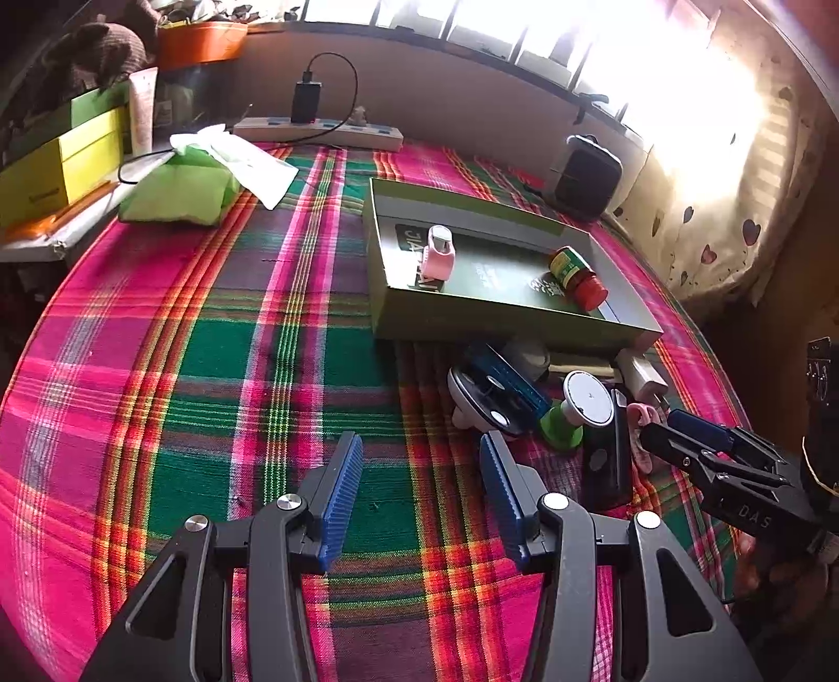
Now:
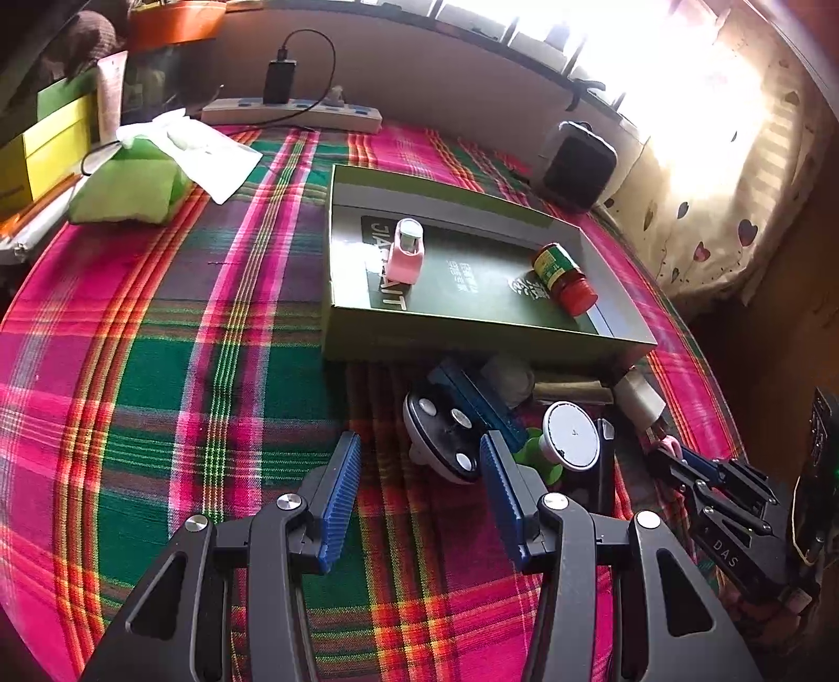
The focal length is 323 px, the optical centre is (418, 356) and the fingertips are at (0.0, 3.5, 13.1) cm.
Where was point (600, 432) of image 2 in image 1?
[614, 399]
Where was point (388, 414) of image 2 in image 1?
[432, 382]
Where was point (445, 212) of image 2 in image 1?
[469, 221]
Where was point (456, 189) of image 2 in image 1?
[477, 200]
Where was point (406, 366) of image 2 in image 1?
[447, 344]
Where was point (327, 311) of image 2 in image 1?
[381, 294]
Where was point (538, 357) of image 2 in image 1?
[556, 340]
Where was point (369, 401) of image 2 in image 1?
[416, 372]
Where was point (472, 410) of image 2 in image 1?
[503, 379]
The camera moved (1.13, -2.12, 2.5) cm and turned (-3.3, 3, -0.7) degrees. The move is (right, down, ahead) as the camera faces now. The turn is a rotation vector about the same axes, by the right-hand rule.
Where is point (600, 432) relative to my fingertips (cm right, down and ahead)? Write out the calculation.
Match in image 1: (614, 399)
Lens distortion: large, but it has little effect on this depth
Without the rotation = (614, 399) rotated by (3.3, -3, 0.7) degrees = (590, 381)
Parallax in y = 381 - 432 = -51 px
Pixels from centre = 381 - 356 = 25 px
Depth = (focal length · move down - pixels from centre · move ahead) / parallax = (323 · (-2.12) - 25 · 2.5) / (-51) = (-684.76 - 62.5) / (-51) = -747.26 / (-51) = 14.7 cm
Right of the camera ≈ 9.5 cm
Down from the camera ≈ 3.9 cm
From the fingertips = (right, down, depth) - fingertips = (9.5, 3.9, 14.7) - (0.0, 3.5, 13.1) = (9.5, 0.4, 1.6) cm
Is that point where the fingertips would close? no
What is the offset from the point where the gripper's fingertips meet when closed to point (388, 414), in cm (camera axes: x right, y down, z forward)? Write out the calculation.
Match in image 1: (432, 382)
Lens distortion: small
Without the rotation = (432, 382) rotated by (3.3, -3, 0.7) degrees = (415, 363)
Parallax in y = 363 - 414 = -51 px
Pixels from centre = 363 - 356 = 7 px
Depth = (focal length · move down - pixels from centre · move ahead) / parallax = (323 · (-2.12) - 7 · 2.5) / (-51) = (-684.76 - 17.5) / (-51) = -702.26 / (-51) = 13.8 cm
Right of the camera = (x - centre x) · depth / focal length = (388 - 418) · 13.8 / 323 = -1.3 cm
Down from the camera = (y - centre y) · depth / focal length = (414 - 356) · 13.8 / 323 = 2.5 cm
From the fingertips = (right, down, depth) - fingertips = (-1.3, 2.5, 13.8) - (0.0, 3.5, 13.1) = (-1.3, -1.0, 0.7) cm
Is that point where the fingertips would close? maybe
